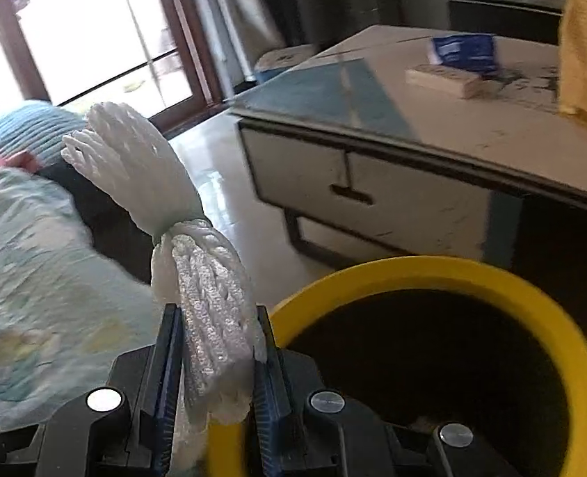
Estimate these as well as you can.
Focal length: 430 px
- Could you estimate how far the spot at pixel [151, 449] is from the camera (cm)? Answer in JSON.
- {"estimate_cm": 6.8}
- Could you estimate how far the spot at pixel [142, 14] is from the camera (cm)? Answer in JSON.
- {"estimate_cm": 176.7}
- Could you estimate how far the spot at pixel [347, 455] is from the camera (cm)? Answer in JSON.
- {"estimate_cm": 6.7}
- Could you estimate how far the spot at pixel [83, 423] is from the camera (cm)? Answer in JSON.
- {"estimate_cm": 6.6}
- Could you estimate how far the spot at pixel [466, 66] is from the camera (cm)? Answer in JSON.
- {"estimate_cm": 81.3}
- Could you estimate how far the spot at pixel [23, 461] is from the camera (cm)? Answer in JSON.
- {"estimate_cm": 5.8}
